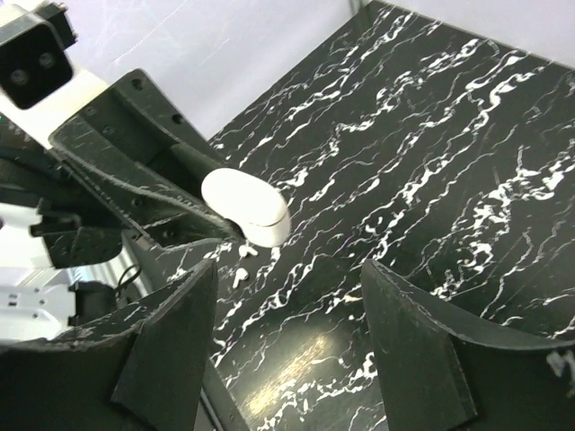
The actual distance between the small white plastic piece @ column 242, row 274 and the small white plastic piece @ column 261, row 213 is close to 395mm.
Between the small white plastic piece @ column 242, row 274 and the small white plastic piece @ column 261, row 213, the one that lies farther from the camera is the small white plastic piece @ column 242, row 274.
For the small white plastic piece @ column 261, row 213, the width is 27mm.
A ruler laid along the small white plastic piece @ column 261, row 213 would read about 56mm.
